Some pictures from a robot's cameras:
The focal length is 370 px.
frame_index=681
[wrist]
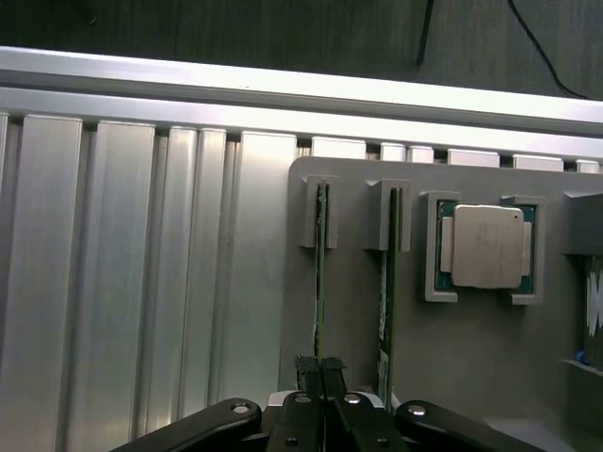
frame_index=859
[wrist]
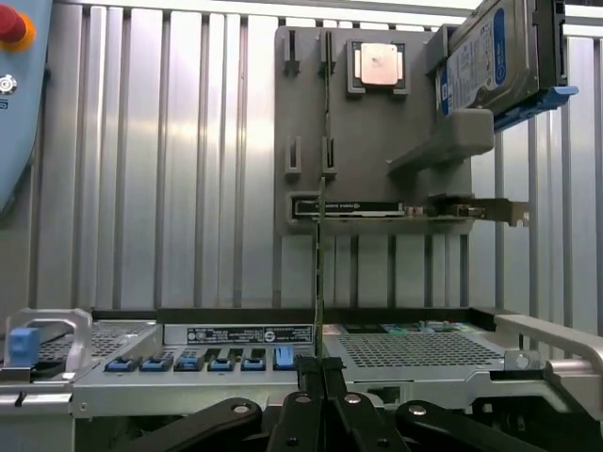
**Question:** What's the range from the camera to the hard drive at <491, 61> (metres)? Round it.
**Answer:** 0.29m

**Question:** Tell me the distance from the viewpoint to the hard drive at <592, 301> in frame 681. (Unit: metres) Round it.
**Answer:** 0.20m

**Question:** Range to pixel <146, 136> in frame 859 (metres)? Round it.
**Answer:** 0.37m

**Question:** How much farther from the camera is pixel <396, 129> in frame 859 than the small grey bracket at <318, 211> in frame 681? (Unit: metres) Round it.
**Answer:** 0.20m

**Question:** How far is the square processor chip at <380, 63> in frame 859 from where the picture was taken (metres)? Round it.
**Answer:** 0.37m

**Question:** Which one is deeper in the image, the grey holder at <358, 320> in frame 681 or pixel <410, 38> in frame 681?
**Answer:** pixel <410, 38> in frame 681

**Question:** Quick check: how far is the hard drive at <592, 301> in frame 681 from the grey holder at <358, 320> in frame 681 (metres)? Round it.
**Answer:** 0.13m

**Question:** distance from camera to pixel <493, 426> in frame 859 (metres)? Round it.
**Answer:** 0.37m

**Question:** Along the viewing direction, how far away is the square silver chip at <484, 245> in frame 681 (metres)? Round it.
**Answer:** 0.19m

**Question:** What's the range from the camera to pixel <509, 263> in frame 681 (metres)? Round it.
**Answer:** 0.19m

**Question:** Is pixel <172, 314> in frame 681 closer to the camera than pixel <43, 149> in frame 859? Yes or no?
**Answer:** yes

